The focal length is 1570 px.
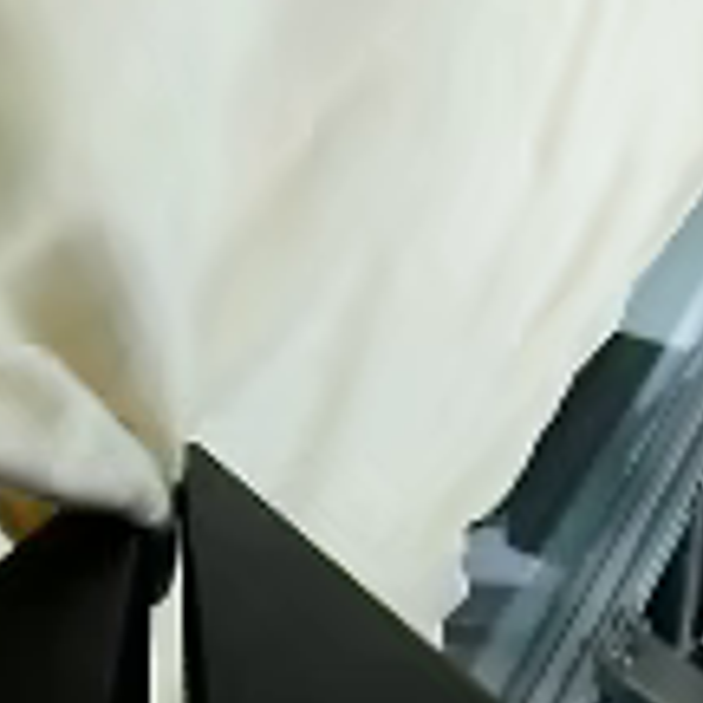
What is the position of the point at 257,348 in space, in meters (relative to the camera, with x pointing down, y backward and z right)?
(-0.001, -0.316, -0.019)

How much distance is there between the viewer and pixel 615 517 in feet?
2.372

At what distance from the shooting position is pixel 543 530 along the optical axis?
23.51 inches

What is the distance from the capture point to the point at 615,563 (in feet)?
2.325

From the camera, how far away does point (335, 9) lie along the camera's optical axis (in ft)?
1.008

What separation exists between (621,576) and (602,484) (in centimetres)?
5.6

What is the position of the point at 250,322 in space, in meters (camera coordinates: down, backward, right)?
(-0.006, -0.310, -0.020)

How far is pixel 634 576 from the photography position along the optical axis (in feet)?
2.319

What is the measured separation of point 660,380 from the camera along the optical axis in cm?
69.6

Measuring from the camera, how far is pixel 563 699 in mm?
658

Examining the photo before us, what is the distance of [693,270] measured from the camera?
70.3 cm

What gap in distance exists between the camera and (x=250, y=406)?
320 millimetres

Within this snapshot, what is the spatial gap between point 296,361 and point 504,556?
257 millimetres

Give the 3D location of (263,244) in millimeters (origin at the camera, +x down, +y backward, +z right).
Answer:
(-21, -309, -17)
